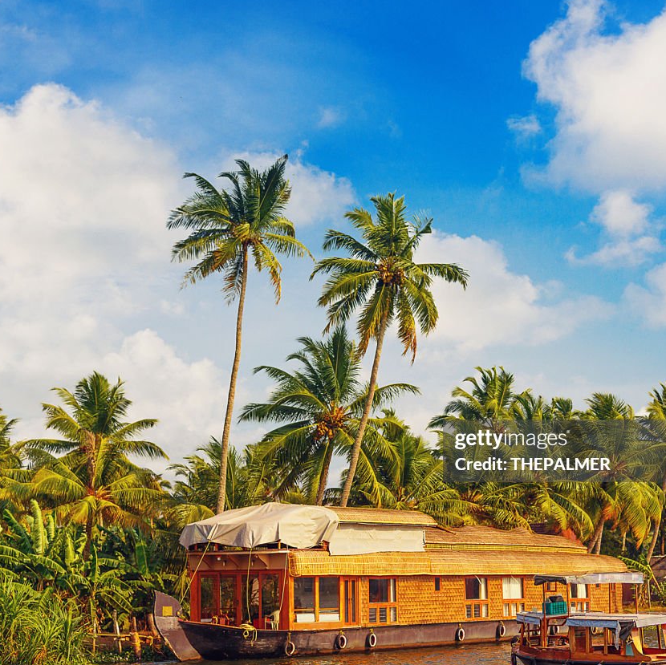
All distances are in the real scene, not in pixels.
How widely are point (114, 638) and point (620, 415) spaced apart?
3927 centimetres

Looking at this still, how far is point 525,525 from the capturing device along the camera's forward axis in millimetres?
47169

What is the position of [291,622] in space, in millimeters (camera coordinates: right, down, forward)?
(-1271, 8975, 29547)

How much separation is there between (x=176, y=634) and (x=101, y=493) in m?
11.5

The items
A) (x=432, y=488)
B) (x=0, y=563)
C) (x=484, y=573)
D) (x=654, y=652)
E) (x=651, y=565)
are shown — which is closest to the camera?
(x=654, y=652)

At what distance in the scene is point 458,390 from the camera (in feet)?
185

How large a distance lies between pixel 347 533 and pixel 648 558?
32304mm

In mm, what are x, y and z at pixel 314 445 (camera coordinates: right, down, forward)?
(-802, 4849, 40804)

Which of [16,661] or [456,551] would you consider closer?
[16,661]

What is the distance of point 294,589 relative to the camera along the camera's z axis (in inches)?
1204

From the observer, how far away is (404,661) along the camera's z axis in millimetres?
29445

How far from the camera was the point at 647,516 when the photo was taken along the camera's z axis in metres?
55.2

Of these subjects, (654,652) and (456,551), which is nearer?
(654,652)

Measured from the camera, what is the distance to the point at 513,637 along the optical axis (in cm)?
3641

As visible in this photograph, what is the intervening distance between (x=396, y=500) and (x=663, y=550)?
34.3 m

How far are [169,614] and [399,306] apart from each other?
17.9 m

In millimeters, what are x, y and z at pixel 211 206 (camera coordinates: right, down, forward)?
(-4922, -5107, 38519)

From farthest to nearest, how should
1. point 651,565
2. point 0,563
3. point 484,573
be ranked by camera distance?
point 651,565 → point 484,573 → point 0,563

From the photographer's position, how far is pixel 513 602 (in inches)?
1453

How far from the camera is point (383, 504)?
1660 inches

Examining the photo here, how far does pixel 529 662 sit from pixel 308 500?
16.4 meters

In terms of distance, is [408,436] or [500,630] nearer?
[500,630]

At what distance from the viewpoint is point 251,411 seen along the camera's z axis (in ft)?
134
